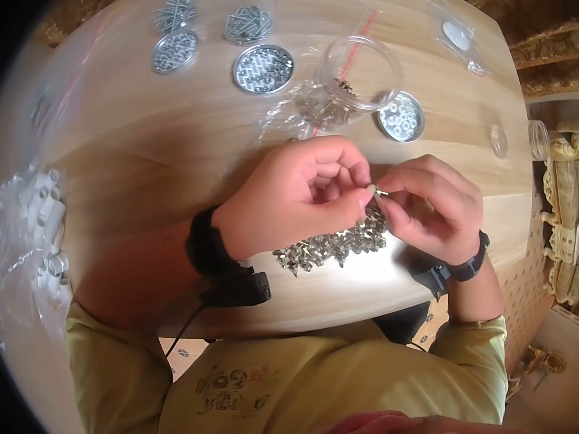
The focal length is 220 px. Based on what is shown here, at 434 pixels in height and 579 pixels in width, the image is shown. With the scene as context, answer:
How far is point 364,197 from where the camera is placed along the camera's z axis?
6.48 inches

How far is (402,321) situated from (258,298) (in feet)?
1.074

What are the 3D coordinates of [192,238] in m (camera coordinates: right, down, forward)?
(-0.084, 0.018, 0.178)

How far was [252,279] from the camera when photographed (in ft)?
0.661

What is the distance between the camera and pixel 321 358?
0.727ft

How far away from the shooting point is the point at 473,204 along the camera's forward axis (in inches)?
5.14

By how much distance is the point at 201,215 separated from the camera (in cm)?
18.8

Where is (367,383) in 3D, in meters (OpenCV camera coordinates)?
(0.074, 0.171, 0.169)

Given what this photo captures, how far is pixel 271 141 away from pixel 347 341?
0.280m

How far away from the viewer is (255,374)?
187 millimetres

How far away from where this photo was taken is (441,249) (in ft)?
0.538

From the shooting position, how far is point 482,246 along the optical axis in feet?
0.602

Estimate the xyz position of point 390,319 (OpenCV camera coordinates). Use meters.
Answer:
(0.190, 0.199, 0.364)

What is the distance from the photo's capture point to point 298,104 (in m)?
0.216
